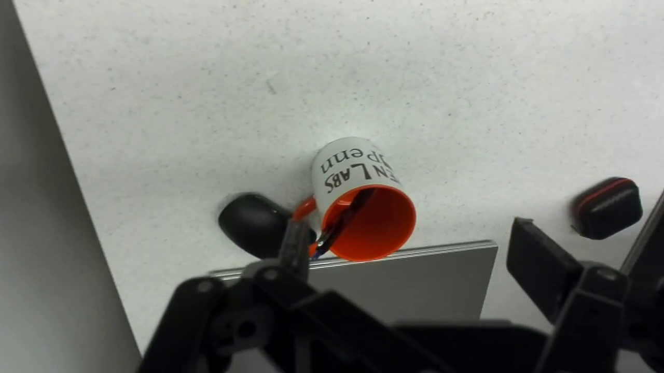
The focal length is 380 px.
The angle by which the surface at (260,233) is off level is 5°.
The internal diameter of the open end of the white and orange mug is 76 millimeters.
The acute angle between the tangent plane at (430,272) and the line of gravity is 89°.
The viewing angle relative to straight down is 32°.
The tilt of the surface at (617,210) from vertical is 83°.
